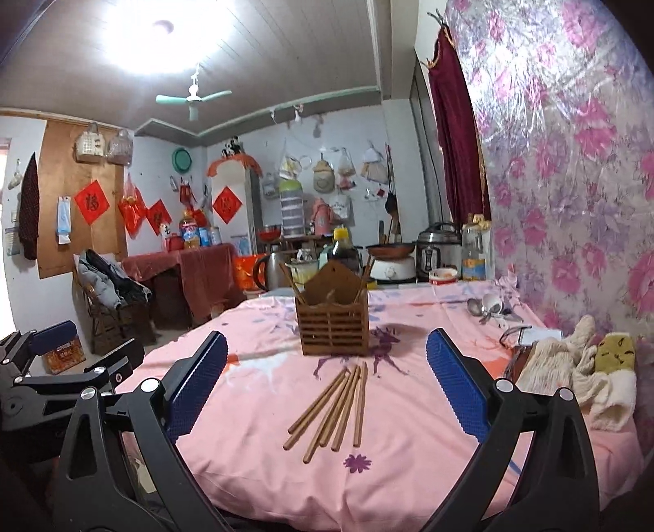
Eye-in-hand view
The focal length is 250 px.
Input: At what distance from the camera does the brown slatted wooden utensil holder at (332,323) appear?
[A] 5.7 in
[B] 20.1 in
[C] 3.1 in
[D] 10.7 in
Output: B
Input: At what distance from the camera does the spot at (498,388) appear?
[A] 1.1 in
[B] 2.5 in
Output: B
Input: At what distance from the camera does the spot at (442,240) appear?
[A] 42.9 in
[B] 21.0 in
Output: A
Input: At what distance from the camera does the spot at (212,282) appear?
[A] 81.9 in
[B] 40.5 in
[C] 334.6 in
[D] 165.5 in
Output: A
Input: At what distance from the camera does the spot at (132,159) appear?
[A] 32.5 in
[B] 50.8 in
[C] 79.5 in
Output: C
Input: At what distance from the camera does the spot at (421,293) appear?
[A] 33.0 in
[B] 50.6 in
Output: A
